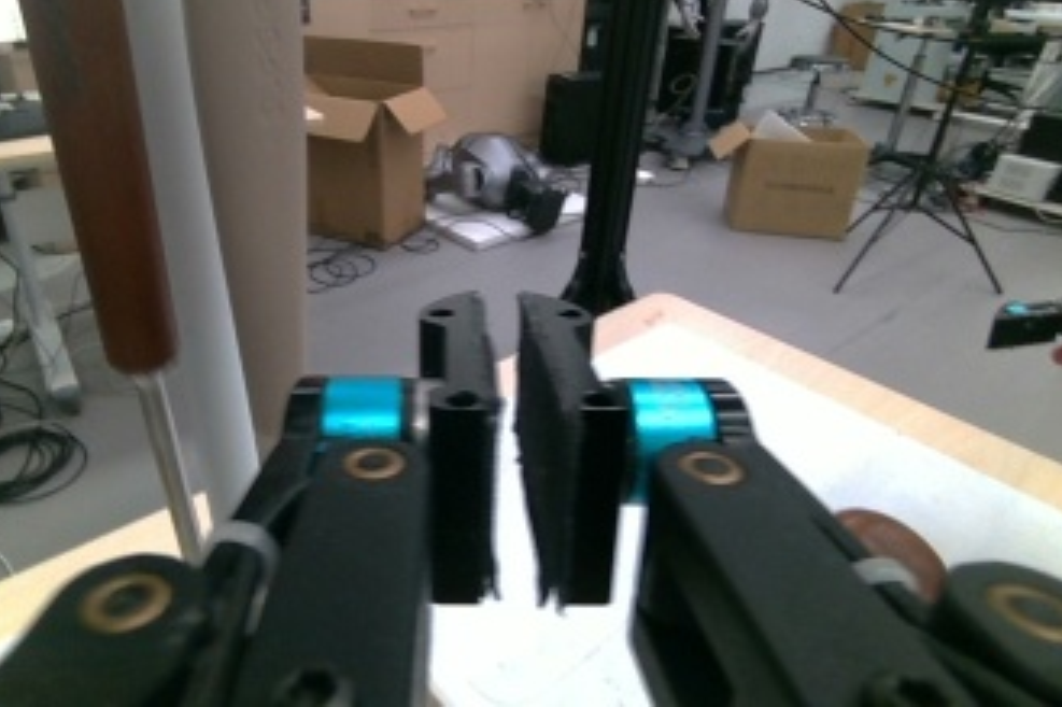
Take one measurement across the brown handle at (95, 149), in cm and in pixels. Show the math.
Real size ≈ 1.6 cm
Edge pixels: (59, 157), (144, 139)
Size in the image = √((144 - 59)² + (157 - 139)²) = 87 px
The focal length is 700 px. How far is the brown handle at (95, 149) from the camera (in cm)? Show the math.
Depth = focal length · real size / size in the image = 700 · 1.6 / 87 = 12.9 cm
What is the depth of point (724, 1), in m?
3.409
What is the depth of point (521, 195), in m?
2.704
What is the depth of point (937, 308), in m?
2.244
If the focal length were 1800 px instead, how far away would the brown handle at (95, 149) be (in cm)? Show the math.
Depth = focal length · real size / size in the image = 1800 · 1.6 / 87 = 33.1 cm
